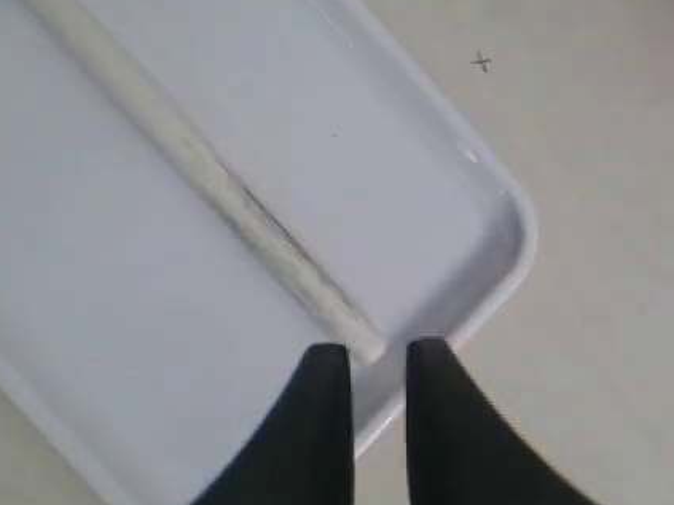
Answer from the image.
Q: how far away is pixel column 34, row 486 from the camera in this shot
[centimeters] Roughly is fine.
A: The depth is 29 cm.
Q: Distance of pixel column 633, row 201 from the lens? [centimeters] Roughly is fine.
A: The camera is 34 cm from pixel column 633, row 201.
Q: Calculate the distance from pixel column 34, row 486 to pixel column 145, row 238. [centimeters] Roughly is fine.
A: I'd say 9 cm.
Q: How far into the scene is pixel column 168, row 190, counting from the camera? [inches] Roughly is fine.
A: The camera is 12 in from pixel column 168, row 190.
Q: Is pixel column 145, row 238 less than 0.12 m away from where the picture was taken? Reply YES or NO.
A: NO
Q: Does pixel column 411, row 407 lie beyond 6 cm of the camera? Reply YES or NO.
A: YES
